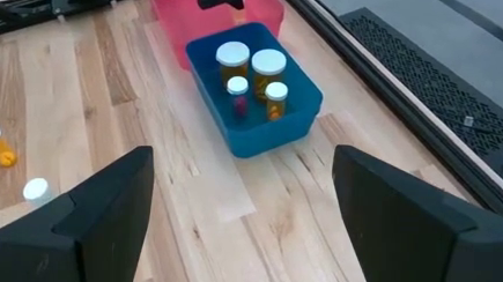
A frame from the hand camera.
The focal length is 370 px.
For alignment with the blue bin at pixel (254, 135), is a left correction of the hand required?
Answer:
no
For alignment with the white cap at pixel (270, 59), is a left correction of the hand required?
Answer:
no
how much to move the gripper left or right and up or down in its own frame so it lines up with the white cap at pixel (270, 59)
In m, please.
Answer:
0.082 meters right, then 0.082 meters down
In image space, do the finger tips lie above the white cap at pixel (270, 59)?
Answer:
no
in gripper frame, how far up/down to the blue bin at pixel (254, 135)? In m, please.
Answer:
0.155 meters down
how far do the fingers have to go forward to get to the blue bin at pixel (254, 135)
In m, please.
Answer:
0.313 meters
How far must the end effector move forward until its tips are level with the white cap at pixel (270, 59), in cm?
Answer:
39.7 centimeters
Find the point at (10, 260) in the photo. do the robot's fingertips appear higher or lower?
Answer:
higher
